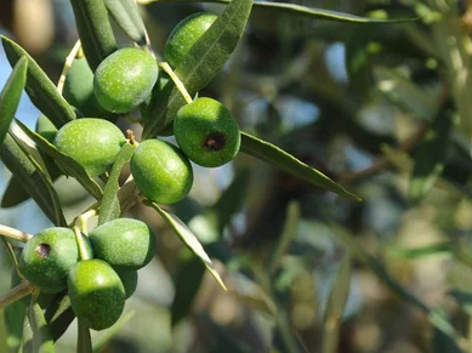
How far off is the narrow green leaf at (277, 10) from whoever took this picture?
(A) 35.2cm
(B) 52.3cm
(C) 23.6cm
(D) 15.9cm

A

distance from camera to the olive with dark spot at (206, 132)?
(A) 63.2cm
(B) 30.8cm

B

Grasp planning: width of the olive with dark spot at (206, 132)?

1.7cm

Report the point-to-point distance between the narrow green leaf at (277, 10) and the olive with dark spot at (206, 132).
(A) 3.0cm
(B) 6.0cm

B

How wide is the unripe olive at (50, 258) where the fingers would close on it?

1.6cm

